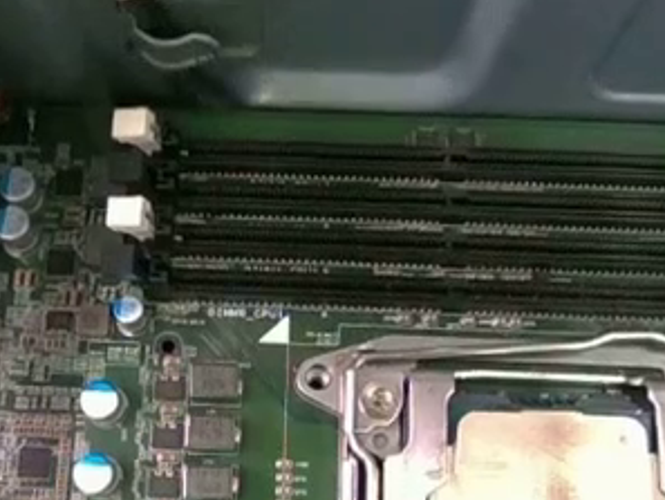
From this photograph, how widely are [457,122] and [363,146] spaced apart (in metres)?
0.023

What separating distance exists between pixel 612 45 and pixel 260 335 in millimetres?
93

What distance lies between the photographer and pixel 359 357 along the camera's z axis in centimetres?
18.7

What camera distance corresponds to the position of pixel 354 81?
8.12 inches

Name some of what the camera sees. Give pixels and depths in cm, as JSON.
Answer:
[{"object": "lever", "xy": [565, 346], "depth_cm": 19.0}]

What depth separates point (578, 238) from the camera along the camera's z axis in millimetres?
200

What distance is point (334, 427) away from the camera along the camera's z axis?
0.184 metres

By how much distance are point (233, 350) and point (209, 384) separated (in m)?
0.011

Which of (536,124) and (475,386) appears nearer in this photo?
(475,386)

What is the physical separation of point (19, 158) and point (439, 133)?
9.6cm

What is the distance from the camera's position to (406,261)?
0.196 m

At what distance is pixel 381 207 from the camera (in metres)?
0.200

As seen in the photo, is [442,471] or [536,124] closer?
[442,471]

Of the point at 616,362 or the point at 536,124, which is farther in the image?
the point at 536,124

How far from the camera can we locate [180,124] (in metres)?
0.205

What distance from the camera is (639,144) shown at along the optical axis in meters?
0.209

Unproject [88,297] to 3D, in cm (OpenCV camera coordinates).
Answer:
(-5.3, 1.0, 19.0)

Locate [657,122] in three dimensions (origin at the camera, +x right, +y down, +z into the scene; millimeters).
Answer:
(74, -29, 212)
